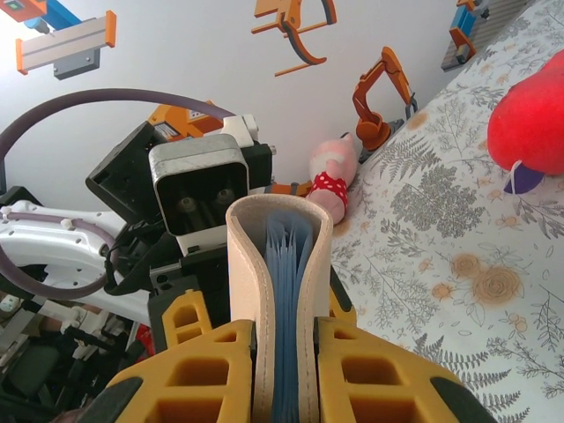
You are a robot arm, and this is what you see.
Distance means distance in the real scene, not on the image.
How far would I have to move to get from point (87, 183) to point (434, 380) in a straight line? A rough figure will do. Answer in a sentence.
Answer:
The distance of point (87, 183) from point (434, 380) is about 0.24 metres.
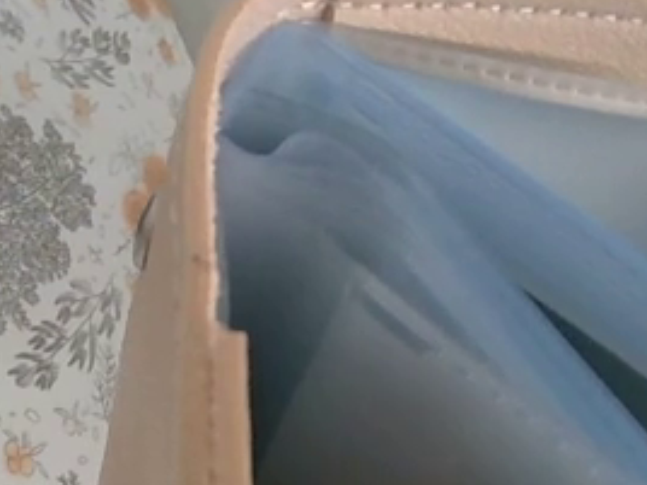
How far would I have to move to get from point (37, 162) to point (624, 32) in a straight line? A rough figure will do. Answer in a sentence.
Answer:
The distance of point (37, 162) from point (624, 32) is about 0.37 metres.
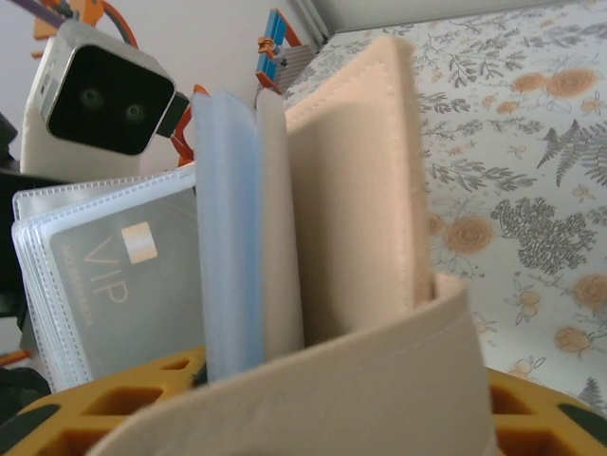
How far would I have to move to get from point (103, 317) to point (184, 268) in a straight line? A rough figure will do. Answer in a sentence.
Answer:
The distance of point (103, 317) from point (184, 268) is about 0.03 metres.
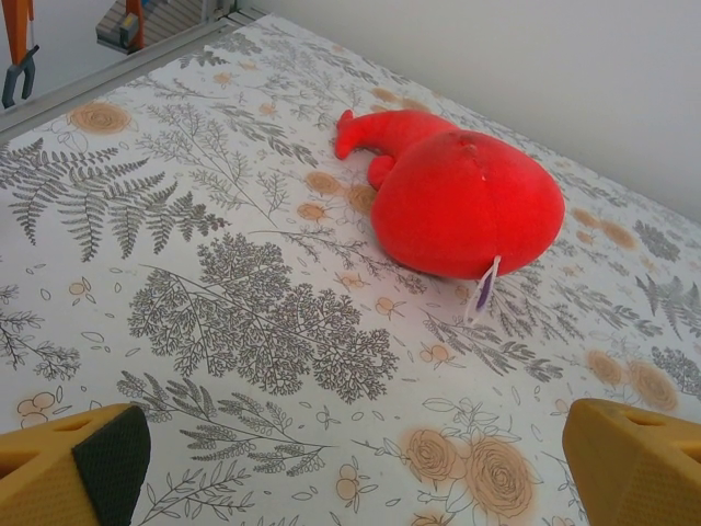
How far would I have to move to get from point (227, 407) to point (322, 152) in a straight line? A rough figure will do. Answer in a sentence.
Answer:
The distance of point (227, 407) from point (322, 152) is about 0.24 metres.
